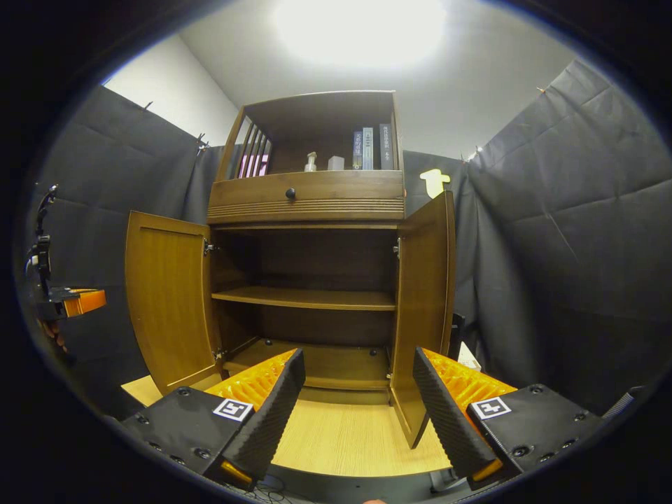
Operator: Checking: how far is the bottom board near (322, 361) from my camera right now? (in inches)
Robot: 27.1 inches
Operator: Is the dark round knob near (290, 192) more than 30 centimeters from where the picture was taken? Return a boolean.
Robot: true
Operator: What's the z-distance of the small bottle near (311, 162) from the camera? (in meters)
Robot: 0.819 meters
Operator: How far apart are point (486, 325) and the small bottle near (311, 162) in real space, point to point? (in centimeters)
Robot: 122.1 centimeters
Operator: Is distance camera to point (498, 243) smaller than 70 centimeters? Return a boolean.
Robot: false
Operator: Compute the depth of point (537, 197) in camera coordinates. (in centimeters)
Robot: 58.4 centimeters
